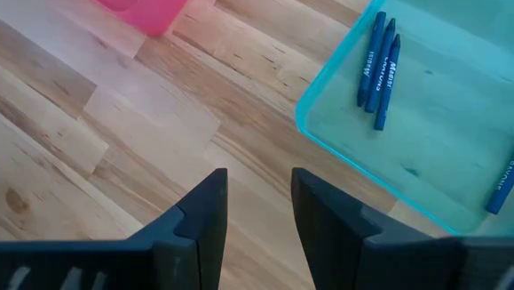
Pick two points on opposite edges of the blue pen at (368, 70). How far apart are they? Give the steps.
Real span ~ 8.9 cm
Edges: (360, 105), (382, 12)
Apparent span = sqrt((382 - 360)**2 + (105 - 12)**2) = 96 px
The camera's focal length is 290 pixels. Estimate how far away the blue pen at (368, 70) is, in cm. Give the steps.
Distance from the camera = focal length * real span / apparent span = 290 * 8.9 / 96 = 26.9 cm
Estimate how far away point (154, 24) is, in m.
0.279
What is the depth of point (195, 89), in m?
0.291
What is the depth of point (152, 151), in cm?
29.0
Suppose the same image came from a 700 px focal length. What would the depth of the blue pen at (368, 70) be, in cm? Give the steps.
Distance from the camera = focal length * real span / apparent span = 700 * 8.9 / 96 = 64.9 cm
